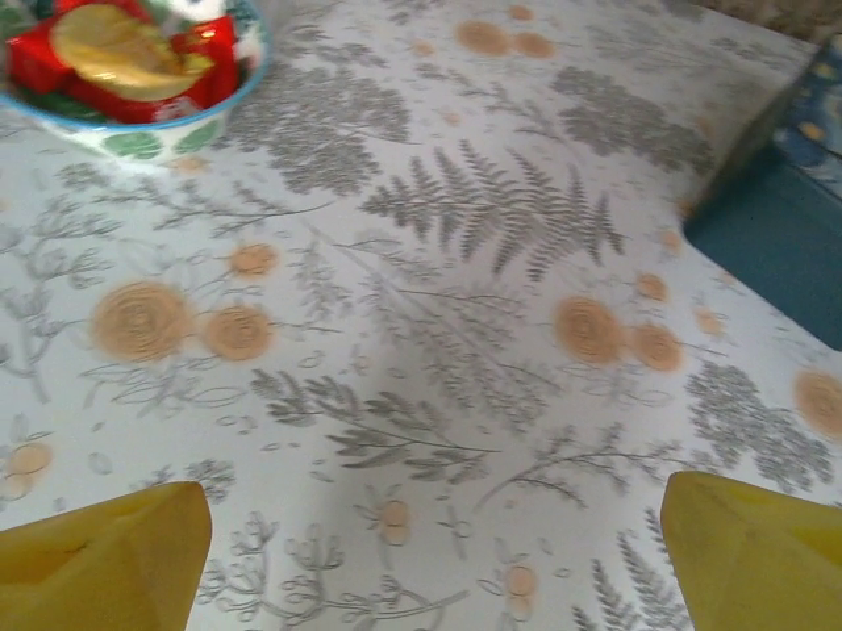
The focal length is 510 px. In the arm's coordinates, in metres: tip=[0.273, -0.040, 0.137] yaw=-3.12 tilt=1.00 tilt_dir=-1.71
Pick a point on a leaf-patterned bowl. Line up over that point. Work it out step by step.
Leaf-patterned bowl: pixel (155, 143)
Where the gripper would land: (357, 562)
Gap right in the image ≈ -0.102 m
Gap up in the image ≈ 0.159 m
Image right, in the arm's axes = (cos(yaw), sin(yaw)) = (cos(-3.12), sin(-3.12)) = (-1.000, -0.022)
Image up, in the arm's axes = (-sin(yaw), cos(yaw)) = (0.022, -1.000)
Move = gap right × image right + gap up × image up = -0.102 × (-1.000, -0.022) + 0.159 × (0.022, -1.000) = (0.105, -0.157) m
New position = tip + move = (0.273, -0.040) + (0.105, -0.157) = (0.378, -0.197) m
Distance to move = √(0.105² + (-0.157)²) = 0.189 m
Lined up before the move (within 0.02 m)? 0.189 ≥ 0.02, so no
